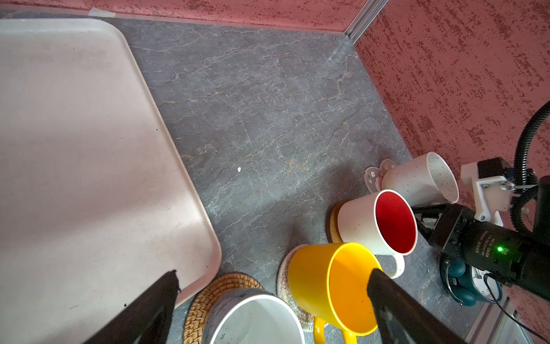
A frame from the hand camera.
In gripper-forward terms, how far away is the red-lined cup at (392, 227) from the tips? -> 17.4 cm.
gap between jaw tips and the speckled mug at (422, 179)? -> 35.3 cm.
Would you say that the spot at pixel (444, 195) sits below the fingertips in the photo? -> No.
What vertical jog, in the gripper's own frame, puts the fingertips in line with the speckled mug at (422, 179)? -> 7.5 cm down.
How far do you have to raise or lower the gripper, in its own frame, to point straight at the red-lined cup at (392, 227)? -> 12.6 cm down.
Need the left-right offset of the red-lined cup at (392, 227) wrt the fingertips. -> 19.3 cm right.
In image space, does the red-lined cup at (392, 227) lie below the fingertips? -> No.
